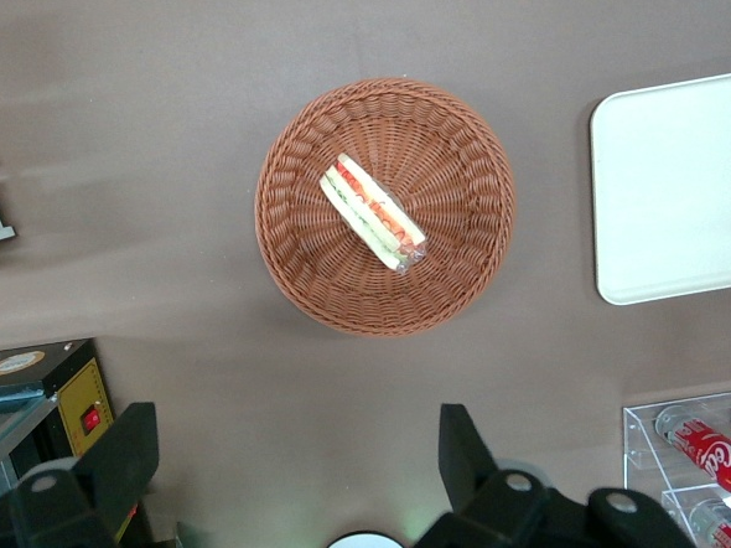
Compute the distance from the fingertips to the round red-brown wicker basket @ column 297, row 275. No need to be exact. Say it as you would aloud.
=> Four hundred eighteen millimetres
